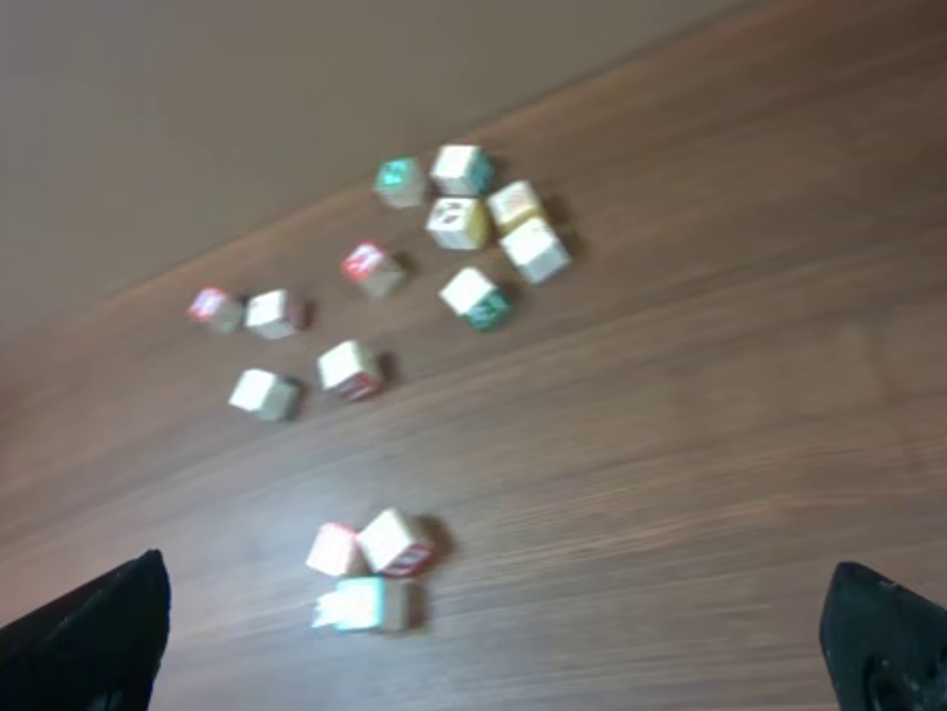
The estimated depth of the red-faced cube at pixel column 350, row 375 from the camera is 19.7 in.
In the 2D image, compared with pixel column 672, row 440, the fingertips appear lower.
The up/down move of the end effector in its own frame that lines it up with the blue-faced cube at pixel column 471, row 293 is 3.8 in down.
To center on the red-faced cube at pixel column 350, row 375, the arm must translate left.
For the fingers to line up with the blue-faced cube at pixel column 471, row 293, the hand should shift 0.8 in left.
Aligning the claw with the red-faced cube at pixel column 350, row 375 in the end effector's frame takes 4.3 in left and 6.2 in down.
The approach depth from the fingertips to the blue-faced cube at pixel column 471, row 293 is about 15.2 in.
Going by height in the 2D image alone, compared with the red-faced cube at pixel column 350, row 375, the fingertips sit lower.
